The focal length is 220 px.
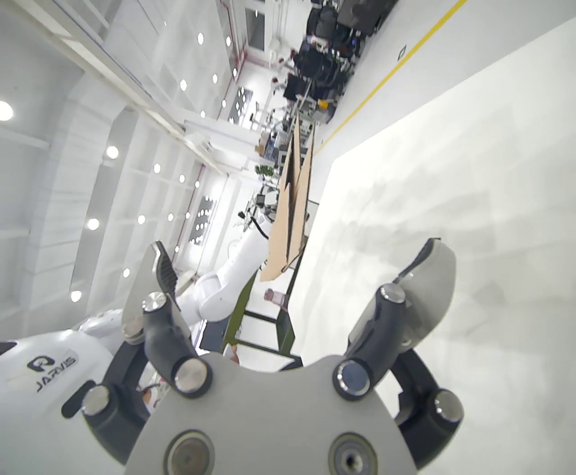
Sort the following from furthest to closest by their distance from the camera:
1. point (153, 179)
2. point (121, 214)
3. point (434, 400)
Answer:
point (153, 179) > point (121, 214) > point (434, 400)

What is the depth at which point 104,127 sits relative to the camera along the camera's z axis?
13.136 ft

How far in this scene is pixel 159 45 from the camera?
3.840 metres

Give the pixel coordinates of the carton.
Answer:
(290, 216)

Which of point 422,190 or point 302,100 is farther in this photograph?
point 302,100

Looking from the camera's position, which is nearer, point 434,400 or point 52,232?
point 434,400

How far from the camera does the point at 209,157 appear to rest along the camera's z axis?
637.2 cm

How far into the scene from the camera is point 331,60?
324.7 centimetres

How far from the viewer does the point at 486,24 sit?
0.976 m

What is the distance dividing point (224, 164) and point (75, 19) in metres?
4.315

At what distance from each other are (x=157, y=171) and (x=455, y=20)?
6351 mm

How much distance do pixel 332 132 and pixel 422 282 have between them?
393.8 centimetres

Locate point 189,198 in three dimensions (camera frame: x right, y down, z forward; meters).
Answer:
(-2.884, -0.914, 6.725)

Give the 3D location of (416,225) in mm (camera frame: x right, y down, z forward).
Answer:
(191, -3, 293)

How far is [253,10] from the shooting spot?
16.892 ft

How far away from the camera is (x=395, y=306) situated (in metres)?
0.070

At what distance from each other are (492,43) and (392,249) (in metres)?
1.445

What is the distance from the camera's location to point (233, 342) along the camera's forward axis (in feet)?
3.658
